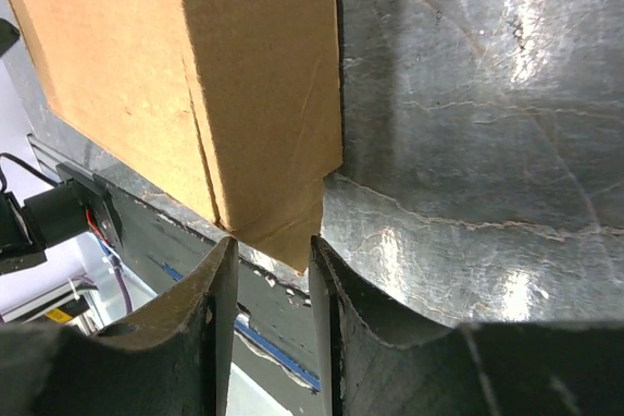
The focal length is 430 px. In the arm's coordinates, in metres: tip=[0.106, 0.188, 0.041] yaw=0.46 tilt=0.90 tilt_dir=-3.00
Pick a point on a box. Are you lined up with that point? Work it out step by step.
Box: at (185, 48)
Going straight down, the gripper lands at: (336, 209)
Offset right in the image ≈ -0.006 m
Offset up in the image ≈ 0.072 m
Image right, in the arm's axes = (cos(yaw), sin(yaw)) = (cos(0.46), sin(0.46)) = (0.896, 0.444)
Image up, in the arm's axes = (-sin(yaw), cos(yaw)) = (-0.444, 0.896)
Move = offset right × image right + offset up × image up = -0.006 × (0.896, 0.444) + 0.072 × (-0.444, 0.896) = (-0.037, 0.062) m
Target = tip + move = (0.106, 0.188) + (-0.037, 0.062) = (0.069, 0.250) m
Distance to move = √((-0.037)² + 0.062²) = 0.072 m
Lined up (within 0.02 m)? 0.072 ≥ 0.02, so no
